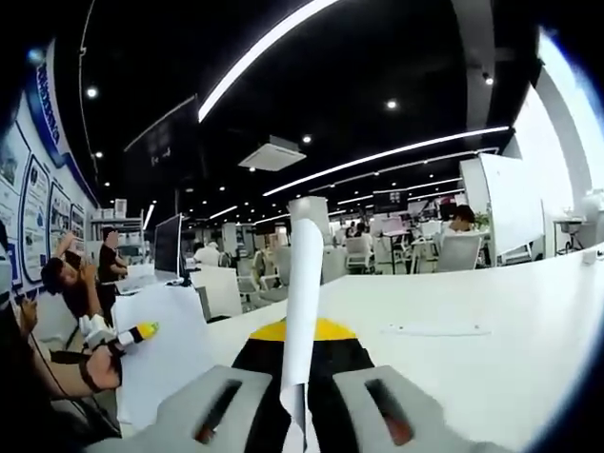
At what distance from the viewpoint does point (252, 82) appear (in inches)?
76.38

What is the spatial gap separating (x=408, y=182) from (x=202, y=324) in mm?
6079

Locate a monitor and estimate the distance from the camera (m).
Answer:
(170,244), 0.701 m

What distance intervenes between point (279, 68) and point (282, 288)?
2.719 meters

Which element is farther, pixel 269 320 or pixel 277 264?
pixel 277 264

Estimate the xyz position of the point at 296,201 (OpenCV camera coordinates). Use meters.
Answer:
(-0.143, -0.688, 5.453)

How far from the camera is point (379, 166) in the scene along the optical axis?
15.853 ft

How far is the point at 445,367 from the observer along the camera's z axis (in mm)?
210

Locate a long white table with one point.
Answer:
(473, 341)

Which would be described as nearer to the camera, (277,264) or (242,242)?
(277,264)

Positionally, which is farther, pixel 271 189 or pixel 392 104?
pixel 271 189

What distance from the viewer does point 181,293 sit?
36.1 cm

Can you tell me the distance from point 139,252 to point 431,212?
292.32 inches

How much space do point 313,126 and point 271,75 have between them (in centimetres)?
132.3

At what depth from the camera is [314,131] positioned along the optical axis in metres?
3.242

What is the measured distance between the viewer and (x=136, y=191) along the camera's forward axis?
742 mm

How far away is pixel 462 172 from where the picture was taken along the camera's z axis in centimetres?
397.6

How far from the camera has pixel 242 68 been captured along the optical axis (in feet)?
4.476

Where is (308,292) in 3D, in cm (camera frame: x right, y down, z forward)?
(0.2, 2.6, 7.6)
